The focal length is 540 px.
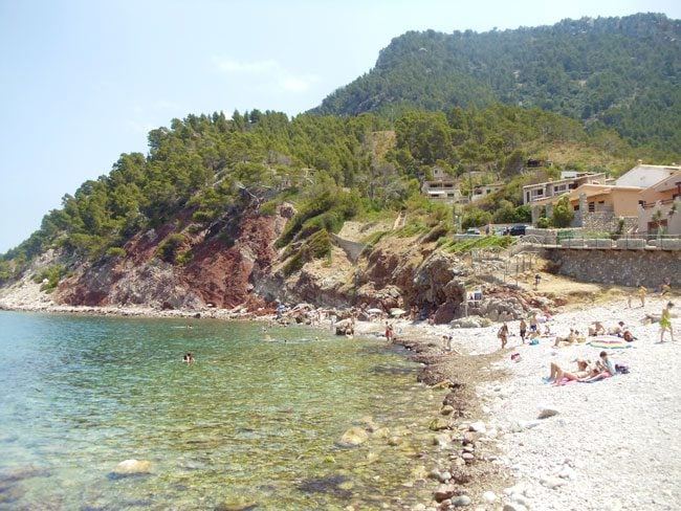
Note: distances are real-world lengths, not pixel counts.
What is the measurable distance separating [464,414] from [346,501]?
6857 mm

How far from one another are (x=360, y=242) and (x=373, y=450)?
54.4m

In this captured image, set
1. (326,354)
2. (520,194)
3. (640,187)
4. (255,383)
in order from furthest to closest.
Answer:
(520,194)
(640,187)
(326,354)
(255,383)

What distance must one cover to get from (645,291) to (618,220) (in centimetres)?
1449

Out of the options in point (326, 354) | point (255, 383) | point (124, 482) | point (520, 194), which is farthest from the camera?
point (520, 194)

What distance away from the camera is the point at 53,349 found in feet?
135

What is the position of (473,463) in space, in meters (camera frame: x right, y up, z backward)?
(3.24, -5.08, -13.13)

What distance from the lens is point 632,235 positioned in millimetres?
37375

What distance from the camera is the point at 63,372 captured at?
30.7 metres

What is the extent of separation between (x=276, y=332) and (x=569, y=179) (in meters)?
37.0

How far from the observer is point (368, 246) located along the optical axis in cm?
6606

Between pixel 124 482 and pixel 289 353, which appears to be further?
pixel 289 353

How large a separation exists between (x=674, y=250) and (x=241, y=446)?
29.5 m

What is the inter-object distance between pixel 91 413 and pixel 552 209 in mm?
43346

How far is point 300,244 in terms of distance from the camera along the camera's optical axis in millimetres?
74062

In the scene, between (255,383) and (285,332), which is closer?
(255,383)

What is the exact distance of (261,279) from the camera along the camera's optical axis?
75.5 meters

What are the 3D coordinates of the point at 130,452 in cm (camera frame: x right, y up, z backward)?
(-620, -583, -1584)

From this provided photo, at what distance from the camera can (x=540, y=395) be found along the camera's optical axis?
1759 centimetres

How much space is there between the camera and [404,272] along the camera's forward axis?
53625 millimetres

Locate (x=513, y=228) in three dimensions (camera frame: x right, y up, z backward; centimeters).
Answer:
(1694, 261, -5247)

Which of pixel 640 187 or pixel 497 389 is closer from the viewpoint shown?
pixel 497 389

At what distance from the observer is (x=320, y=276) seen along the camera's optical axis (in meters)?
66.3
